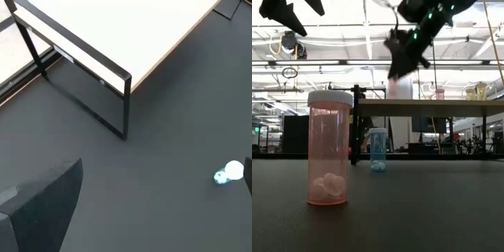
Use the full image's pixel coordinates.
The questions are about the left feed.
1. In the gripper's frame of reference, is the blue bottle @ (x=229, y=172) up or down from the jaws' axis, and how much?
Down by 11.6cm
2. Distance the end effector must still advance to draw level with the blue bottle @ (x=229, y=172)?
Around 18.9cm
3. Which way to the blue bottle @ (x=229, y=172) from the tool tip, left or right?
Right
